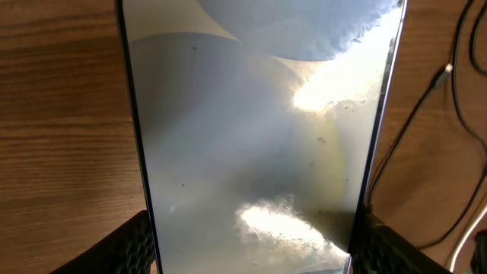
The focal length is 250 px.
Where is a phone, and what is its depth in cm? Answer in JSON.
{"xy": [259, 74], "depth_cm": 7.0}
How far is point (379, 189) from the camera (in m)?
0.38
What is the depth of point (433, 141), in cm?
37.5
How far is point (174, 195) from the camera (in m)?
0.08
